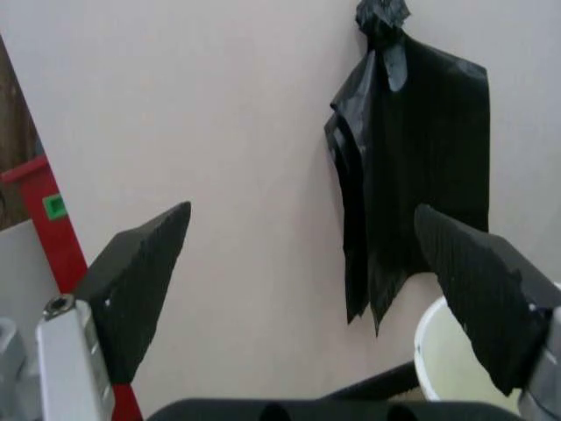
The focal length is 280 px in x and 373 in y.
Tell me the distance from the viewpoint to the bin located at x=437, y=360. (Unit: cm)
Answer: 39.8 cm
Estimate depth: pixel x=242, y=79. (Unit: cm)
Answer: 50.8 cm
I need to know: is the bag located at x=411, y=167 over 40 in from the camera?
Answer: No
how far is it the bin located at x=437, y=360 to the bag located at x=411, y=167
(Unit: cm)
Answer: 25.3 cm
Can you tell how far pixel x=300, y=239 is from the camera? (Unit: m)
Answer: 0.573 m
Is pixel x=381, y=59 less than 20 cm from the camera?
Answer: No
